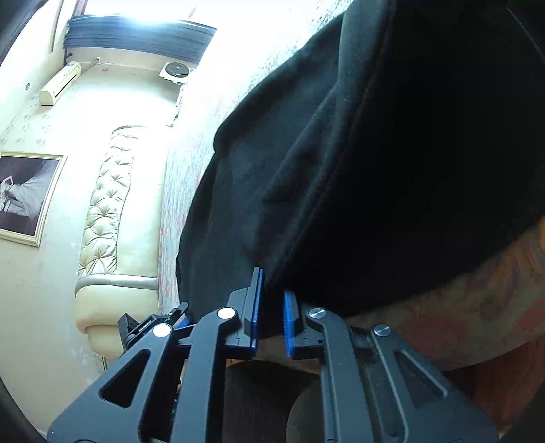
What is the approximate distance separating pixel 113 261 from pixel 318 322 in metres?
1.330

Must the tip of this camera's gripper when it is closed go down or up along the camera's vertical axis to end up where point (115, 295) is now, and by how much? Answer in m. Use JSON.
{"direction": "down", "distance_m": 0.387}

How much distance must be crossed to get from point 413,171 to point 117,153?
70.79 inches

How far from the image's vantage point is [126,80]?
1730mm

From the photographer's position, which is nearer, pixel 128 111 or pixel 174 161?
pixel 174 161

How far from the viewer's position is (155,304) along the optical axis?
0.973m

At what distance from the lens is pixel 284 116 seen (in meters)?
0.167

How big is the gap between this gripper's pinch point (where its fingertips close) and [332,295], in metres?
0.038

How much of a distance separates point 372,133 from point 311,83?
4.02 inches

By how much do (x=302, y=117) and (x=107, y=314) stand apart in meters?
1.340

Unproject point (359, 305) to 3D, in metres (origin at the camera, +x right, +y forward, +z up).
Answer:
(0.052, 0.111, -0.051)

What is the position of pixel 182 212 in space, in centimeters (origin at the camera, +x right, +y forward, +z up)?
(-27.3, 58.7, 2.5)

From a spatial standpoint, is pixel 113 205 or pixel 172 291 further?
pixel 113 205

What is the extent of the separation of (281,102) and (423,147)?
137 millimetres

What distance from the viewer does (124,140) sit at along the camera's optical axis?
1.296 m

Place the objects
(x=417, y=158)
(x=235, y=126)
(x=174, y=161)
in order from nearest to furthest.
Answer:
(x=417, y=158) < (x=235, y=126) < (x=174, y=161)

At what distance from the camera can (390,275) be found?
0.324ft

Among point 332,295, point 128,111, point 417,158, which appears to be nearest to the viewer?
point 417,158

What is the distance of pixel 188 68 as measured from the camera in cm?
208.3

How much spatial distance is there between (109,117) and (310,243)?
2.451 m

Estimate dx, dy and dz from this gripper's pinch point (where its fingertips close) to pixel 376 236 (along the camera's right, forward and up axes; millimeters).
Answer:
(54, -27, 28)

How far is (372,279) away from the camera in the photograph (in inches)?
4.15

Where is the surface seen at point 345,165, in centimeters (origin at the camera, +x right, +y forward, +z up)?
(3.2, 8.6, 2.5)

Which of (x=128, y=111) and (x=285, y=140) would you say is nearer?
(x=285, y=140)

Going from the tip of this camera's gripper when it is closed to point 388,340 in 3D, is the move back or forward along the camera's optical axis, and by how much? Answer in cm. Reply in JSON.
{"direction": "back", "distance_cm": 6.9}

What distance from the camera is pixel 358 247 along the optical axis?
0.108 meters

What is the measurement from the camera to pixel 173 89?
6.594ft
